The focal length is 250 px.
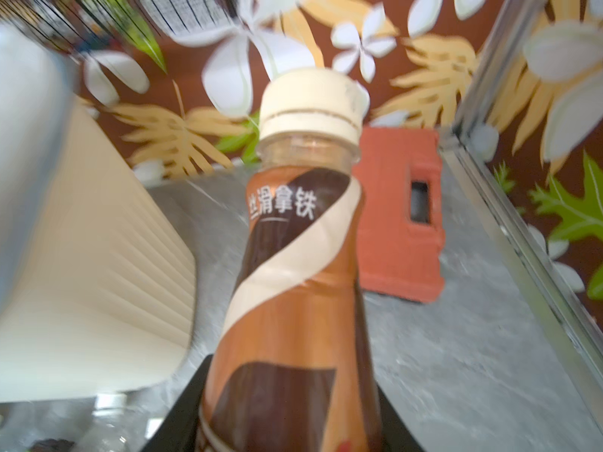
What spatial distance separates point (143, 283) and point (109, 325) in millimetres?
52

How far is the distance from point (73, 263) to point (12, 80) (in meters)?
0.113

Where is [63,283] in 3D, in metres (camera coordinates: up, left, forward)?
(-0.037, 0.163, 0.157)

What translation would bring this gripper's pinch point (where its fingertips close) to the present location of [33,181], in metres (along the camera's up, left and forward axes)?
(0.074, 0.147, 0.037)

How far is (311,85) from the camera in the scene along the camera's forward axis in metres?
0.077

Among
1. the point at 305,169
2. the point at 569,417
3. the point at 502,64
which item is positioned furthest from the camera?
the point at 502,64

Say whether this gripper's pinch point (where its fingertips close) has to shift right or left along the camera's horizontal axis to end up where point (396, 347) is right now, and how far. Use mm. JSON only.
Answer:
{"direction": "right", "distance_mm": 125}

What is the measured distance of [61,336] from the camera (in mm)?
162

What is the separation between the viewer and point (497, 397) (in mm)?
298

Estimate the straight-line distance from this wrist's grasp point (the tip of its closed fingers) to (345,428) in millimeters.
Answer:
42

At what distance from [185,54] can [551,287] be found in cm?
60.0

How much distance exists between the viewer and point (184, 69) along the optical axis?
0.382m

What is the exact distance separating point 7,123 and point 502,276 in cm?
50.2

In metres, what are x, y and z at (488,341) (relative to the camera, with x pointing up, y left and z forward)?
(-0.128, -0.220, 0.327)

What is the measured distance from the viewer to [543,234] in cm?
42.4

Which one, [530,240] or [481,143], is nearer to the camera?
[530,240]

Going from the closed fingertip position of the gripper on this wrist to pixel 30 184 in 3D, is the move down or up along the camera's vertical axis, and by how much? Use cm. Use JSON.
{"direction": "up", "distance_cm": 7.3}

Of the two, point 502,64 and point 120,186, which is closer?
point 120,186

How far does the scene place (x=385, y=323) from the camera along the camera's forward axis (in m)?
0.344

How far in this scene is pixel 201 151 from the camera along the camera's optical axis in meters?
0.504

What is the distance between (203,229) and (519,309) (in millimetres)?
467

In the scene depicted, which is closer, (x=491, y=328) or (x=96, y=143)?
(x=96, y=143)

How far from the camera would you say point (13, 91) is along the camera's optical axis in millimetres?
134

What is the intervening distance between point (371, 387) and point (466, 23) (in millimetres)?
512

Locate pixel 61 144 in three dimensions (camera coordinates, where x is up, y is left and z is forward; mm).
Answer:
(51, 163, 155)

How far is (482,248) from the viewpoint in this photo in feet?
1.265

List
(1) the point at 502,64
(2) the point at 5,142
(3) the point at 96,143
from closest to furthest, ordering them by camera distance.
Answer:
(2) the point at 5,142, (3) the point at 96,143, (1) the point at 502,64
